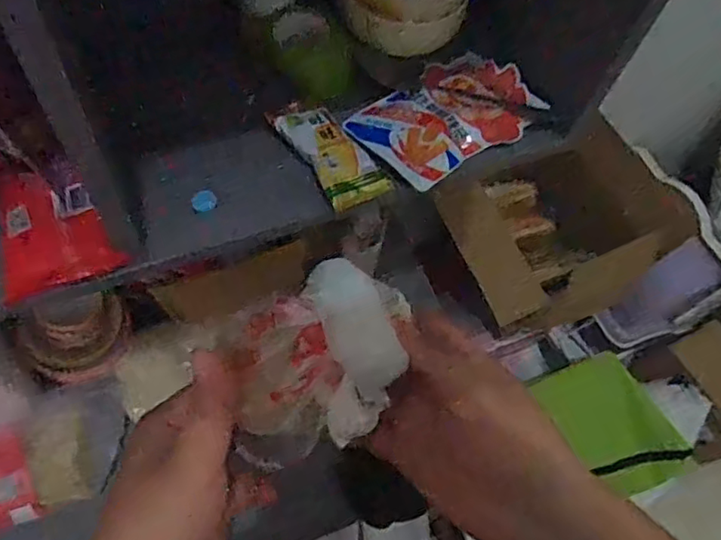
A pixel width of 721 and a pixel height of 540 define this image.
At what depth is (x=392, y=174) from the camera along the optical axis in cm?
48.8

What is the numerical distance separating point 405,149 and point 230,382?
295 mm

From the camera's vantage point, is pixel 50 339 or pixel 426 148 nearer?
pixel 426 148

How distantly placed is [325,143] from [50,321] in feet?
1.640

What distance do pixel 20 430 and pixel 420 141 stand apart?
63.6 cm

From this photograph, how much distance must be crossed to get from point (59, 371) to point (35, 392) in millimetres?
38

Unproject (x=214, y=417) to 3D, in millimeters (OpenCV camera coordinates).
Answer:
(-62, 62, 251)

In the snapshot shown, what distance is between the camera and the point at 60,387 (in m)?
0.790

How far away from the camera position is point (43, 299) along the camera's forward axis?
75.0 cm

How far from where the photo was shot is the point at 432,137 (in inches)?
19.50

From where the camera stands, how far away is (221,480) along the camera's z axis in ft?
0.853

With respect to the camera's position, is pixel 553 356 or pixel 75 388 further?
pixel 553 356

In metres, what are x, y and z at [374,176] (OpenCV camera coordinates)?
(0.011, -0.076, 0.488)

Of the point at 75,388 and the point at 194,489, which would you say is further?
the point at 75,388

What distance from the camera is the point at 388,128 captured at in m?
0.502

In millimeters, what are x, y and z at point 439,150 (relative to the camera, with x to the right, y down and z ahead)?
(63, -97, 493)

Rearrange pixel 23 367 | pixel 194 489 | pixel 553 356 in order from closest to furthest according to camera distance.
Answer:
pixel 194 489, pixel 23 367, pixel 553 356

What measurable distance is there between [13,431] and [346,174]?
1.923 feet

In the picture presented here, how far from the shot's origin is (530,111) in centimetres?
54.8

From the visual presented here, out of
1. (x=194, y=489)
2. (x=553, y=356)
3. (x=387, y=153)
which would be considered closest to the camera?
(x=194, y=489)

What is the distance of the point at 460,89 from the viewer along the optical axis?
1.768 ft

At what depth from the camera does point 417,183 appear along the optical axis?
47.6 centimetres
